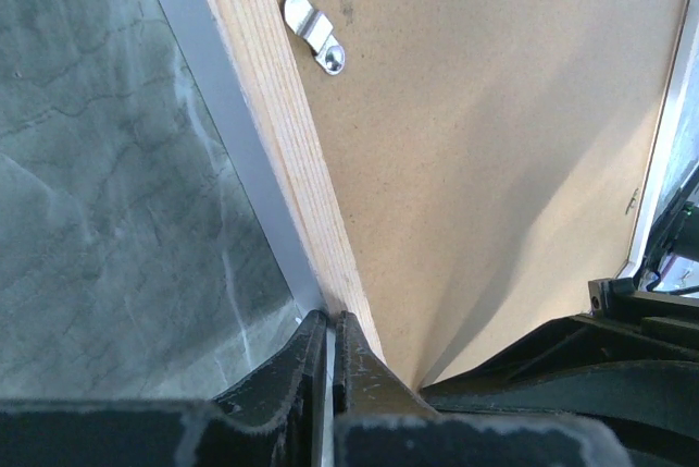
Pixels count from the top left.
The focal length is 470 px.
Robot, is the small metal clip under 50mm from your finger tips?
A: Yes
B: No
Answer: B
